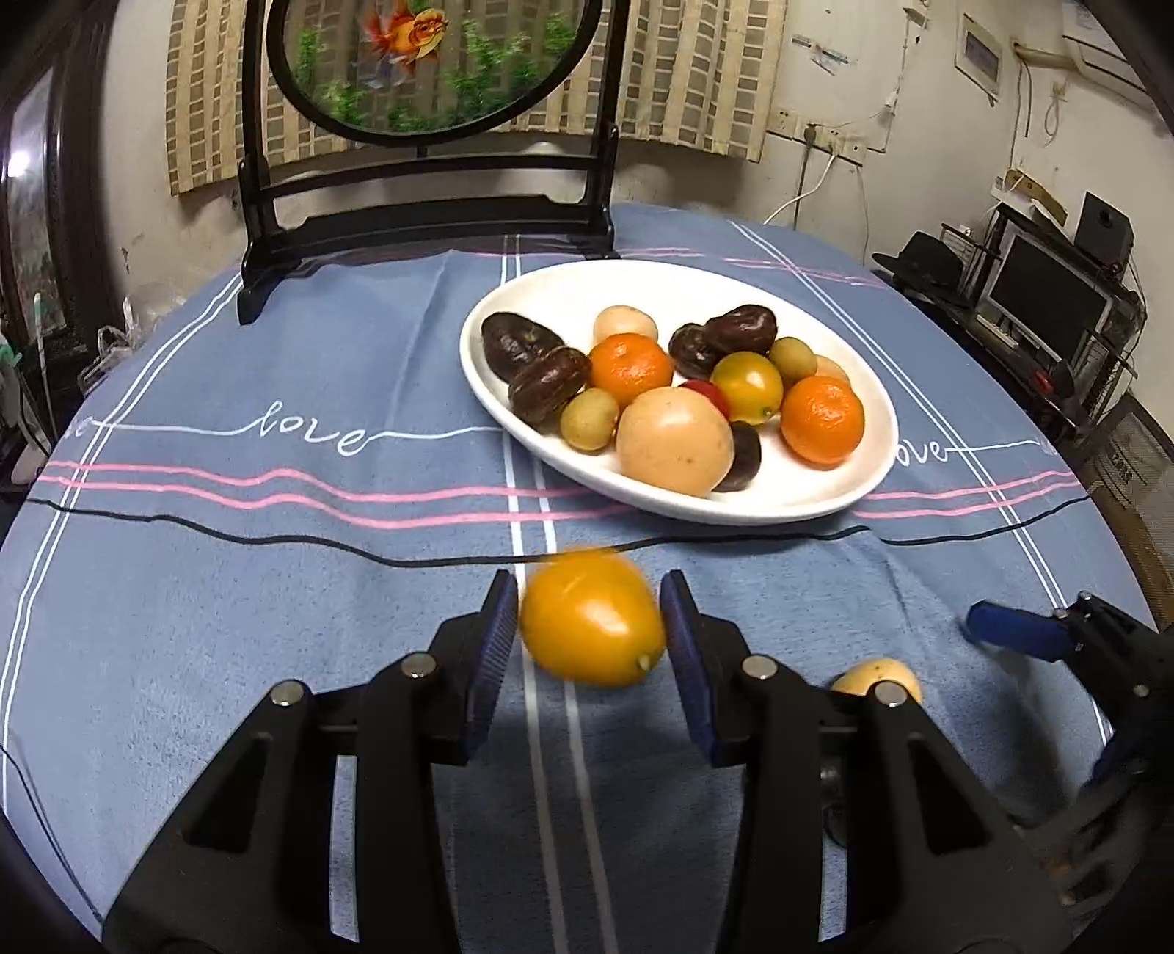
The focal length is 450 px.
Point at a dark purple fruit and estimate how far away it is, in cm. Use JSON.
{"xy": [748, 448], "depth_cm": 19.0}
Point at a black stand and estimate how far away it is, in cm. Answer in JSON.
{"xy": [279, 249], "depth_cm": 33.3}
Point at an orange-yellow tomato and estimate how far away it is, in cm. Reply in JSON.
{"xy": [588, 621], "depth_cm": 9.9}
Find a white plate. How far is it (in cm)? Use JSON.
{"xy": [564, 299], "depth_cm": 30.0}
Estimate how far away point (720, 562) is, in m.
0.179
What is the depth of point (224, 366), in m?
0.243
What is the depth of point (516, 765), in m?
0.117
